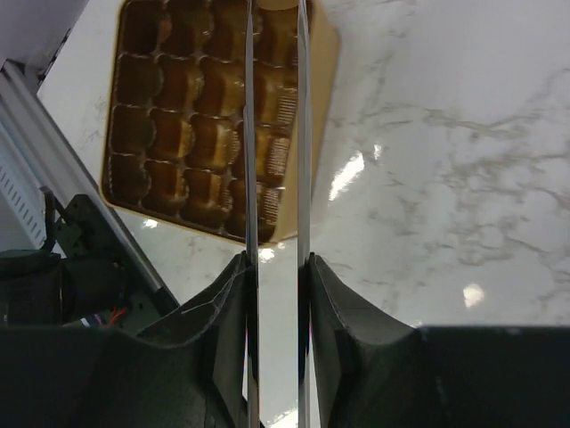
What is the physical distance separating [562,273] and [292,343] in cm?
20.7

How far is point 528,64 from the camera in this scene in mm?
228

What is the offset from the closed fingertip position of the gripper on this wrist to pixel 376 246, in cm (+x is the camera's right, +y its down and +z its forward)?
(7.5, 0.4, 12.5)

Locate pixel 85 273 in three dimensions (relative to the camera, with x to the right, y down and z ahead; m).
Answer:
(-0.188, 0.055, 0.328)

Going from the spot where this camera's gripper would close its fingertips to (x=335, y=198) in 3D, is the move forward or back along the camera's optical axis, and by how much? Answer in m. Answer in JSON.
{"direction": "forward", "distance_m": 0.135}

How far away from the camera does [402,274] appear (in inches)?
10.51

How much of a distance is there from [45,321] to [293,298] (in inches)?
7.88

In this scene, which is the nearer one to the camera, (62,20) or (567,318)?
(567,318)

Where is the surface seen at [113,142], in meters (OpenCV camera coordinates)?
(-0.150, -0.064, 0.306)

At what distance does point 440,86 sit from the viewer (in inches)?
9.80

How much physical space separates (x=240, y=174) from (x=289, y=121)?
6.1 centimetres

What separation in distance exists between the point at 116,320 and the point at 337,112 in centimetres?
31.6

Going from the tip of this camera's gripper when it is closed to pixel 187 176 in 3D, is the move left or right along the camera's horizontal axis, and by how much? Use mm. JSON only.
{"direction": "left", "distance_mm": 77}

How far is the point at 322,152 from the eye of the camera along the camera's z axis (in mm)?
286

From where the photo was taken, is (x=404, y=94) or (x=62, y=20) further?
(x=62, y=20)

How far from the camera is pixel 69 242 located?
0.40m

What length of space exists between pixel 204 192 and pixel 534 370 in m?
0.28

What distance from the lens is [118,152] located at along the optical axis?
309 millimetres

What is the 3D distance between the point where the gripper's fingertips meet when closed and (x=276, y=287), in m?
0.17

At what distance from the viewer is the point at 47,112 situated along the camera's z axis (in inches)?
16.64

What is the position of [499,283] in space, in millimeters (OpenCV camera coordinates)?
(151, 48, 242)

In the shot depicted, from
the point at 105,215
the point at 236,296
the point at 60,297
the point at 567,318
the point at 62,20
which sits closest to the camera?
the point at 236,296

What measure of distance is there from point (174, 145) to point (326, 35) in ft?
0.49

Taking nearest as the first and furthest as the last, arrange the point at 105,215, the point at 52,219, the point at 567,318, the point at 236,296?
the point at 236,296
the point at 567,318
the point at 52,219
the point at 105,215

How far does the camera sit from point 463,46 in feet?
0.79

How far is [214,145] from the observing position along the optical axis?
0.29 meters

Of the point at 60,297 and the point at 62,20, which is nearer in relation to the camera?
the point at 60,297
